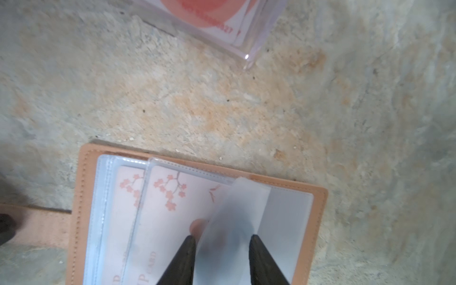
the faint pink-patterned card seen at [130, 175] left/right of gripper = left
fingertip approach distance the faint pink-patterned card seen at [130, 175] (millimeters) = 20
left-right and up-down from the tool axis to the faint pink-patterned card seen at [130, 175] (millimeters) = left: 57 / up: 31
